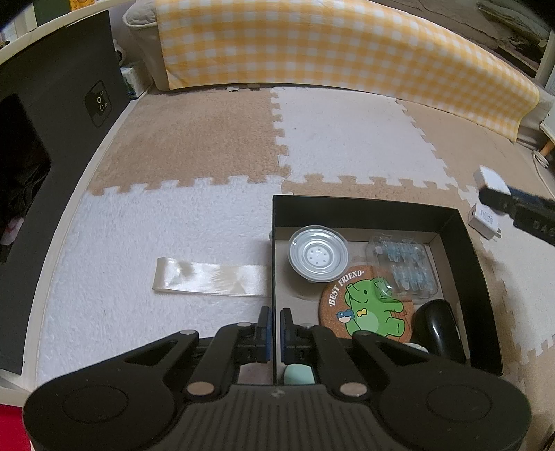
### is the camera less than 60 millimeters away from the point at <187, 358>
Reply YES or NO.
NO

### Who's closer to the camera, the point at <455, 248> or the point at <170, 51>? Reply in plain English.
Of the point at <170, 51> and the point at <455, 248>, the one nearer the lens is the point at <455, 248>.

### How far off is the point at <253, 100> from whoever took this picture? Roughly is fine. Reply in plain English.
The point at <253, 100> lies at roughly 431 millimeters from the camera.

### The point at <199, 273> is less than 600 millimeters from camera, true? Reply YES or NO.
YES

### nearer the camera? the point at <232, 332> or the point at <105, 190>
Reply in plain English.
Of the point at <232, 332> and the point at <105, 190>, the lower depth value goes to the point at <232, 332>.

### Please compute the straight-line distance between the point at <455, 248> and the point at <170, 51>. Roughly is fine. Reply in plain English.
The point at <455, 248> and the point at <170, 51> sit about 564 millimeters from each other.

